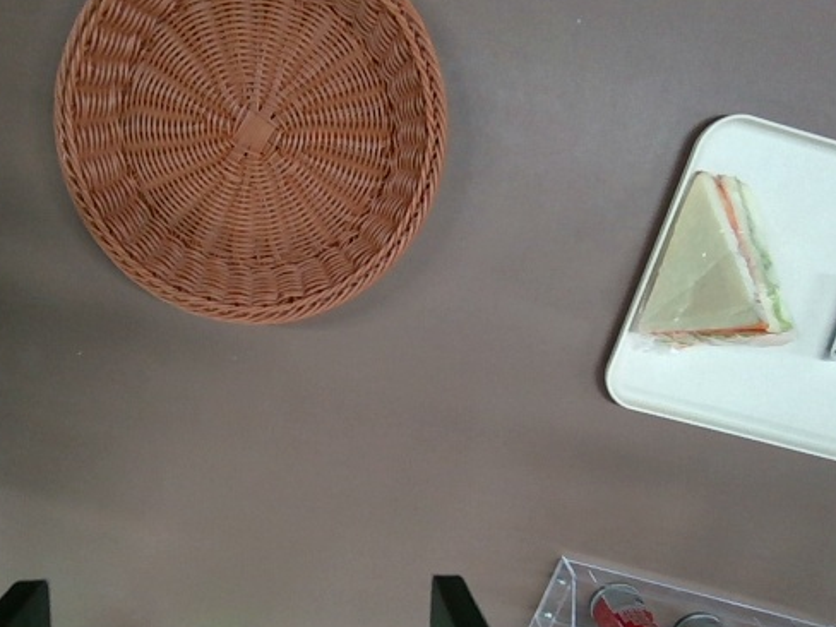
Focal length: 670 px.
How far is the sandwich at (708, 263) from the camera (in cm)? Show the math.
Physical size ~ 10.0 cm
Opposite edges: (664, 246), (778, 290)
Size in pixels = sqrt((778 - 664)**2 + (290 - 246)**2) = 122 px
Distance = focal length * physical size / size in pixels = 670 * 10.0 / 122 = 54.9 cm
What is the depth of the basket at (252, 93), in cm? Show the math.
Physical size ~ 29.0 cm
Opposite edges: (55, 119), (444, 119)
Size in pixels = 444 - 55 = 389 px
Distance = focal length * physical size / size in pixels = 670 * 29.0 / 389 = 49.9 cm
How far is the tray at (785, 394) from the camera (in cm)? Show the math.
Physical size ~ 26.9 cm
Opposite edges: (738, 433), (813, 136)
Size in pixels = sqrt((813 - 738)**2 + (433 - 136)**2) = 306 px
Distance = focal length * physical size / size in pixels = 670 * 26.9 / 306 = 58.9 cm
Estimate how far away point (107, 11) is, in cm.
47.8
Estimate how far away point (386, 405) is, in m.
0.612
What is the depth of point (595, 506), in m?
0.641
